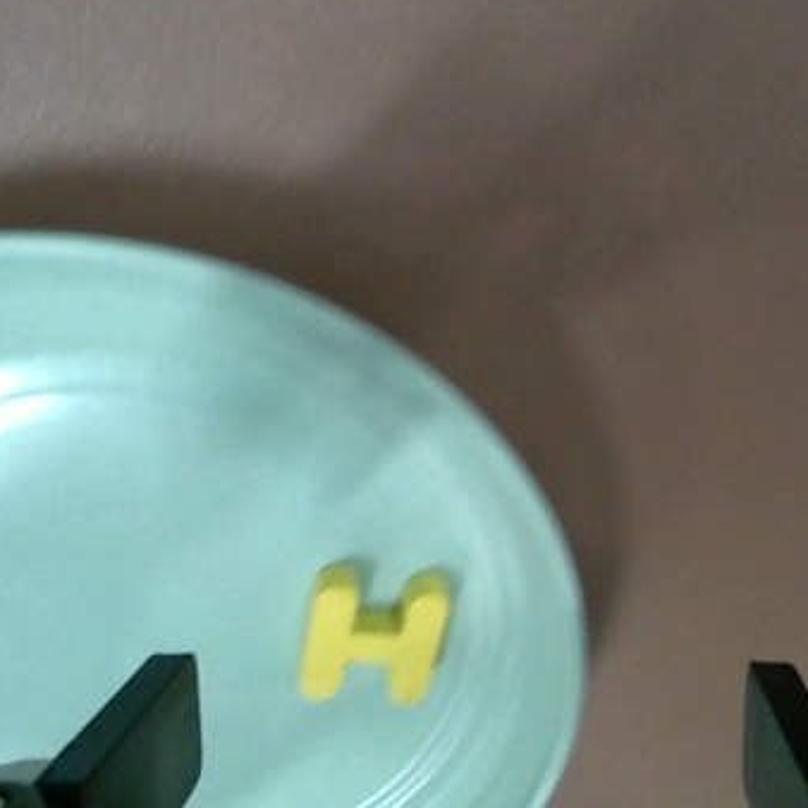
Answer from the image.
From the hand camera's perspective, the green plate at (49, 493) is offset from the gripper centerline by 1.3in up.
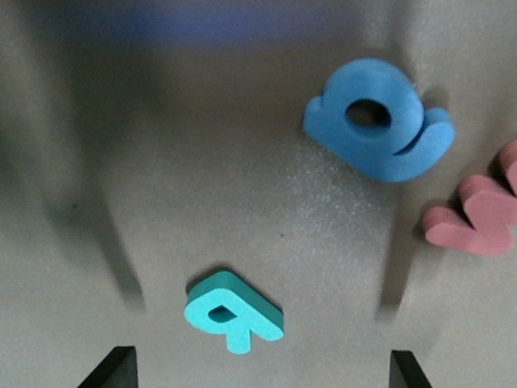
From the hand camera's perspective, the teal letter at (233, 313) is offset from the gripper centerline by 1.0in up.
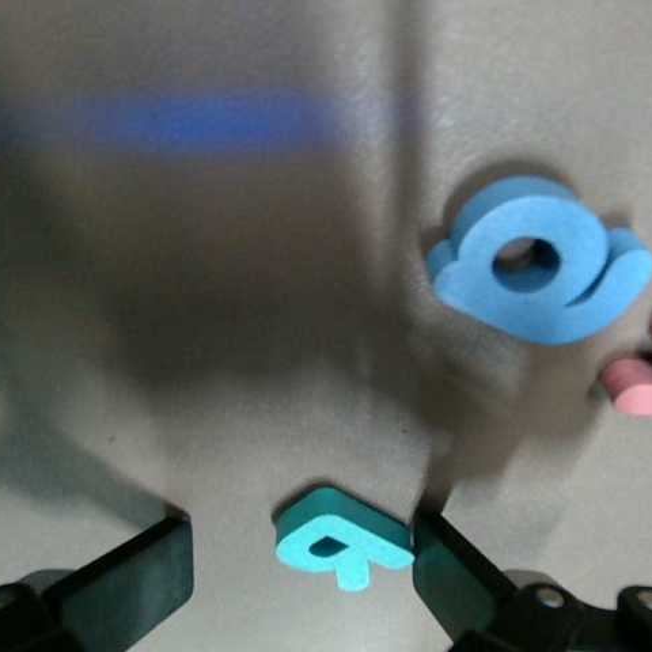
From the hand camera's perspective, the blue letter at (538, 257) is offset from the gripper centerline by 3.2in up.
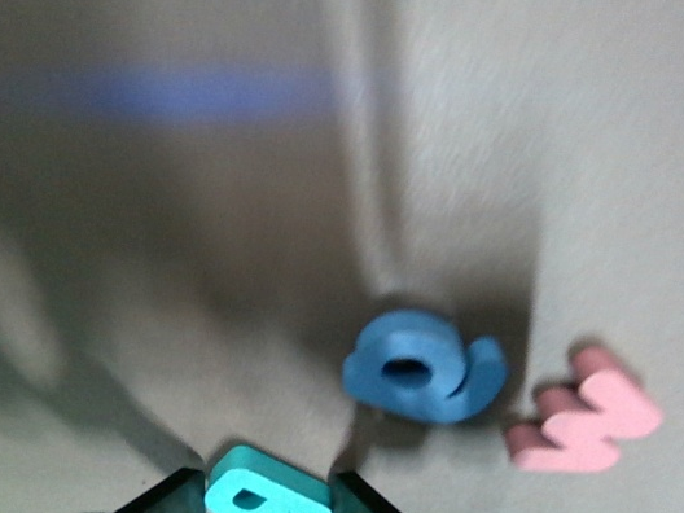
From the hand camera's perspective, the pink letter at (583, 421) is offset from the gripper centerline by 1.6in up.
